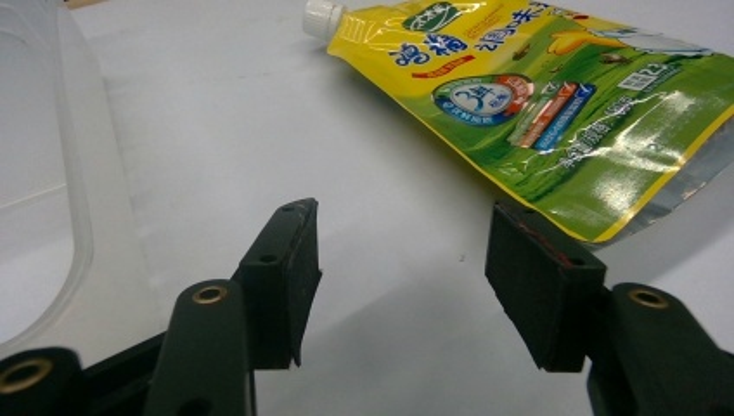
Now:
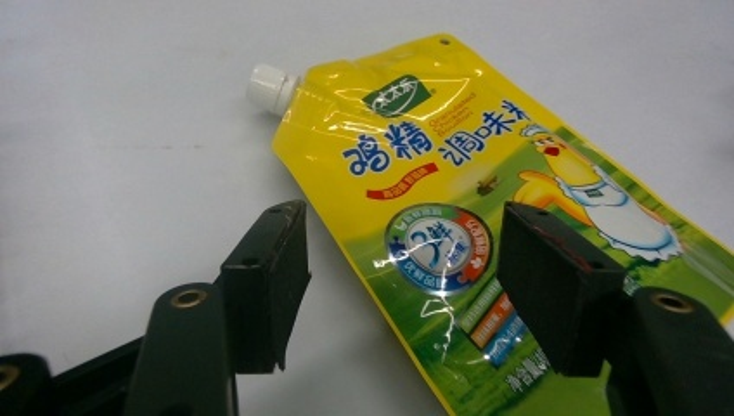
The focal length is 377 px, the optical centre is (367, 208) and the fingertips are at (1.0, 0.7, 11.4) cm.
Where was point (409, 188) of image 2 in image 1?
[449, 71]
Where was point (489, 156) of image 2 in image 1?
[520, 36]
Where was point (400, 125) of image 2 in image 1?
[437, 35]
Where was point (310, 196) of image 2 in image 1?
[367, 75]
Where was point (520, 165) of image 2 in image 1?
[551, 31]
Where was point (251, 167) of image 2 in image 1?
[312, 81]
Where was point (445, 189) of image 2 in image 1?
[483, 67]
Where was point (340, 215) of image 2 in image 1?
[390, 87]
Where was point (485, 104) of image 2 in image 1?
[513, 8]
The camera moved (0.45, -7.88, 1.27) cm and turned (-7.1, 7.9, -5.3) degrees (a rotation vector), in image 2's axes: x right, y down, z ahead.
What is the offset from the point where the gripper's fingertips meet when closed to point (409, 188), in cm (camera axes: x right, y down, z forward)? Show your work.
Same point in image 1: (449, 71)
Lens distortion: small
Without the rotation = (449, 71) rotated by (7.1, -7.9, 5.3) degrees = (413, 25)
Shift in y = 25 - 188 = -163 px
Pixels from centre = 25 - 208 = -183 px
Depth = (focal length * move down - pixels from centre * move ahead) / shift = (377 * (-7.88) - (-183) * 1.27) / (-163) = (-2970.76 - (-232.41)) / (-163) = -2738.35 / (-163) = 16.8 cm
Right of the camera = (x - centre x) * depth / focal length = (409 - 367) * 16.8 / 377 = 1.9 cm
Down from the camera = (y - centre y) * depth / focal length = (188 - 208) * 16.8 / 377 = -0.9 cm
Offset = (right, down, depth) - fingertips = (1.9, -0.9, 16.8) - (1.0, 0.7, 11.4) = (0.9, -1.6, 5.4) cm
If I closed now, would that point be between the fingertips? no
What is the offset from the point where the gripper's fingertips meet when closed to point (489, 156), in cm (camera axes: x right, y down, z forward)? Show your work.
Same point in image 1: (520, 36)
Lens distortion: small
Without the rotation = (520, 36) rotated by (7.1, -7.9, 5.3) degrees = (487, -1)
Shift in y = -1 - 156 = -157 px
Pixels from centre = -1 - 208 = -209 px
Depth = (focal length * move down - pixels from centre * move ahead) / shift = (377 * (-7.88) - (-209) * 1.27) / (-157) = (-2970.76 - (-265.43)) / (-157) = -2705.33 / (-157) = 17.2 cm
Right of the camera = (x - centre x) * depth / focal length = (489 - 367) * 17.2 / 377 = 5.6 cm
Down from the camera = (y - centre y) * depth / focal length = (156 - 208) * 17.2 / 377 = -2.4 cm
Offset = (right, down, depth) - fingertips = (5.6, -2.4, 17.2) - (1.0, 0.7, 11.4) = (4.6, -3.1, 5.8) cm
If I closed now, would that point be between the fingertips? no
